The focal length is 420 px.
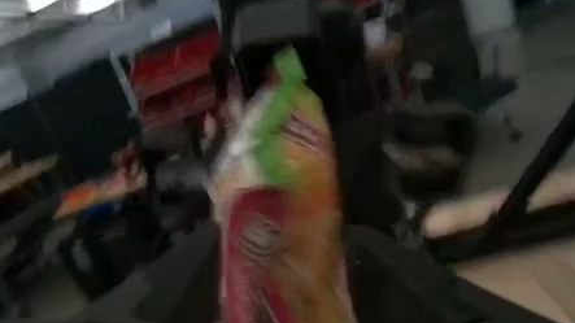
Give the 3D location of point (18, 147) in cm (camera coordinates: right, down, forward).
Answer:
(-257.8, -13.9, 381.0)

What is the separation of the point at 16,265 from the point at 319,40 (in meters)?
4.067

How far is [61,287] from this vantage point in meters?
3.385

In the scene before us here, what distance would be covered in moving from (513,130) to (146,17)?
3.243 metres

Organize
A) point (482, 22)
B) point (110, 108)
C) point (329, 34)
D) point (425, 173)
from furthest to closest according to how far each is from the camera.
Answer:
1. point (482, 22)
2. point (110, 108)
3. point (425, 173)
4. point (329, 34)

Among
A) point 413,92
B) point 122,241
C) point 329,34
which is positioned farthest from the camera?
point 413,92

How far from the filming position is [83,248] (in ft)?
9.367

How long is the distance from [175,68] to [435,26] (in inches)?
86.06

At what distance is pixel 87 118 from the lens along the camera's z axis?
383.6 cm

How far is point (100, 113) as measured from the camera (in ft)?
12.591

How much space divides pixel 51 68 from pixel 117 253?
6.837 feet

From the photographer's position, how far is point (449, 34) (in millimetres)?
3222

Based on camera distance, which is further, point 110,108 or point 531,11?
point 531,11

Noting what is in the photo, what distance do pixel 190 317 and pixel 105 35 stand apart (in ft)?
14.067

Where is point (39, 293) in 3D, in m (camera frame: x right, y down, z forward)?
(-2.151, 1.149, 3.431)

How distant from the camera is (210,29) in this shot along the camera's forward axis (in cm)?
374.8

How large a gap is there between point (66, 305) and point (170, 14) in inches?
105.43

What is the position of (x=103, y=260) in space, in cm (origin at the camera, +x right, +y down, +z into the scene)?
(-131.1, 70.1, 286.3)

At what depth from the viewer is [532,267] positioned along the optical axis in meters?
0.569

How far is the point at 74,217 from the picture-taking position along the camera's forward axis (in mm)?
2992

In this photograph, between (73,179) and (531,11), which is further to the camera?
(531,11)

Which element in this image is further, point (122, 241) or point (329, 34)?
point (122, 241)

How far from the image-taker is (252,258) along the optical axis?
0.380 feet
